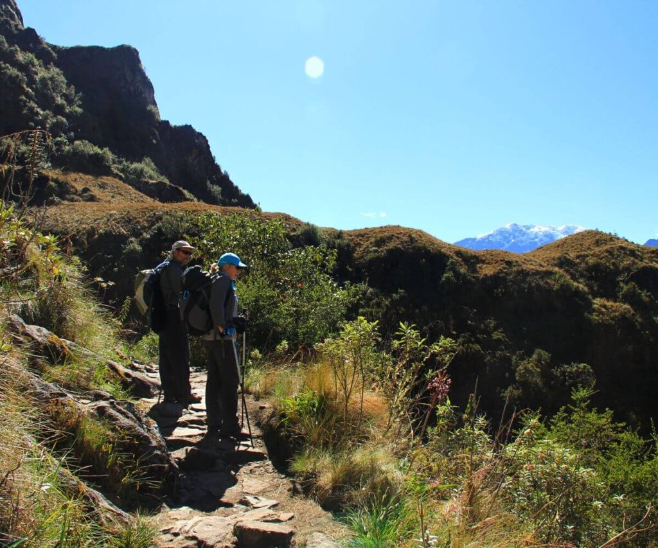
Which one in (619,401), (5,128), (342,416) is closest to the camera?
(342,416)

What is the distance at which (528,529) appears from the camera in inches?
125

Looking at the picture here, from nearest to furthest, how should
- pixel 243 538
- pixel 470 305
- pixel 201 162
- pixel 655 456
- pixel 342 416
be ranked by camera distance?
pixel 243 538 → pixel 342 416 → pixel 655 456 → pixel 470 305 → pixel 201 162

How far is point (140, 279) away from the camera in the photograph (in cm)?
591

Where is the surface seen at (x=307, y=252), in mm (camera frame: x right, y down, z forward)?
(-478, -485, 10891)

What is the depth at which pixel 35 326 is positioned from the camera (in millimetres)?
4934

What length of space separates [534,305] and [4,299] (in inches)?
847

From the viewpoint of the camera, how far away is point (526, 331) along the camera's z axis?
20.4m

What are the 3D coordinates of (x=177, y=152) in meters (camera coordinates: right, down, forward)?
(-19.01, -15.25, 61.56)

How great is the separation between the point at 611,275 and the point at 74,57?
2579 inches

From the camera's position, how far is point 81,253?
63.8 ft

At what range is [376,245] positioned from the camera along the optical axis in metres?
23.8

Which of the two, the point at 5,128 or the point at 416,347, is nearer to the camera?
the point at 416,347

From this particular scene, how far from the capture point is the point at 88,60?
6269 cm

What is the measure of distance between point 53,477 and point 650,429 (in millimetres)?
18775

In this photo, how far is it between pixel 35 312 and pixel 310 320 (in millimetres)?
4549

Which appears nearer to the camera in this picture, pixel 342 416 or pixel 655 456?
pixel 342 416

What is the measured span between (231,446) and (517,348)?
16.8 m

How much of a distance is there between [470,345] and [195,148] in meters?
52.9

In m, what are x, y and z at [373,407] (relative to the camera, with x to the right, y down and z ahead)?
(0.46, 1.39, 5.09)

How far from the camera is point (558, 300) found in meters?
21.8

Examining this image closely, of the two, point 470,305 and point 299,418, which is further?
point 470,305

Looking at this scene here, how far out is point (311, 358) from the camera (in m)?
7.35
